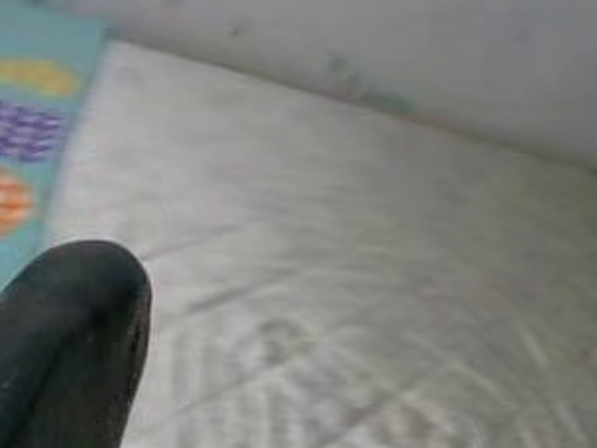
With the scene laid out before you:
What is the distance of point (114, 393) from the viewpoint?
0.298 ft

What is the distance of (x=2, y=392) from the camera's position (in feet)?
0.225

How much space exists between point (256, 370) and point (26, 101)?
1.694ft

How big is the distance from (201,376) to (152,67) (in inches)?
27.74

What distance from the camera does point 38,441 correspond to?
0.070 meters

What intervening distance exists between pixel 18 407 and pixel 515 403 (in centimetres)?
78.3

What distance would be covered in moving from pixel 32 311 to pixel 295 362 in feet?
2.221

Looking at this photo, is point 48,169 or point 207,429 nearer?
point 207,429

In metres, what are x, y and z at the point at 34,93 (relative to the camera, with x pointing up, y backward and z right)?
(0.166, -1.048, -0.335)

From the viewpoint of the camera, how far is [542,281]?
1051mm

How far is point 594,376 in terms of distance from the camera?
88.5 centimetres

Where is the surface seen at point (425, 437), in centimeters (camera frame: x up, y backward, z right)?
(-19.2, -70.7, 11.4)

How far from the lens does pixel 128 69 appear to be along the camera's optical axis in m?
1.240

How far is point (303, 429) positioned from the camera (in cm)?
66.9

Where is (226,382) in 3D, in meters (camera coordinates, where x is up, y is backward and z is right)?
(-0.137, -0.692, -0.061)

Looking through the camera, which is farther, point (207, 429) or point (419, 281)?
point (419, 281)

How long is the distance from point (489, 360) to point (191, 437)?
365mm

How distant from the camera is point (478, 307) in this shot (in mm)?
939

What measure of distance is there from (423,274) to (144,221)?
0.338 m

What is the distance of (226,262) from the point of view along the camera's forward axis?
857 mm
